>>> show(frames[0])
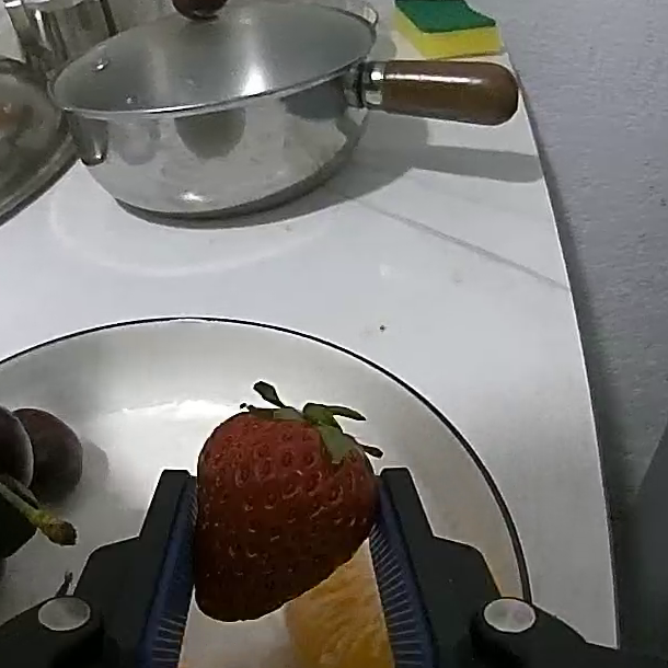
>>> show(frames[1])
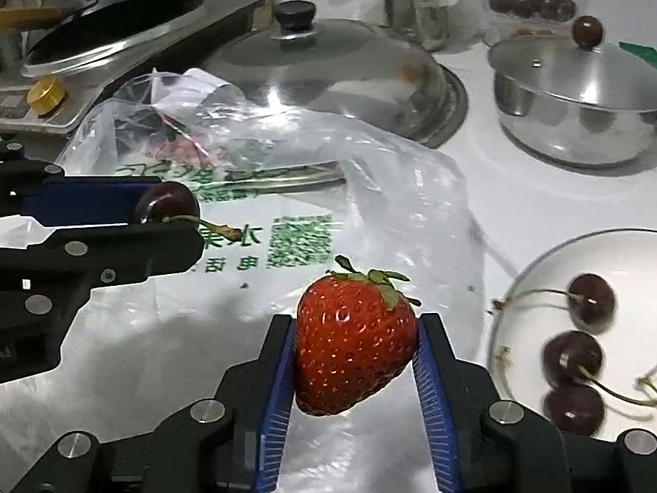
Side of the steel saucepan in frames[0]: left.
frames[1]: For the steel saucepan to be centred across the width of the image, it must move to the left.
